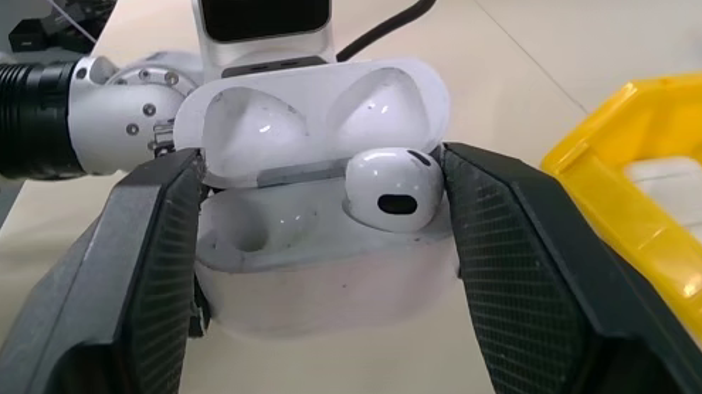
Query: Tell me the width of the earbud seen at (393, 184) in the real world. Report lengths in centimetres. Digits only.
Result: 1.7
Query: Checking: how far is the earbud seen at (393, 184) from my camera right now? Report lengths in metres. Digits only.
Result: 0.101
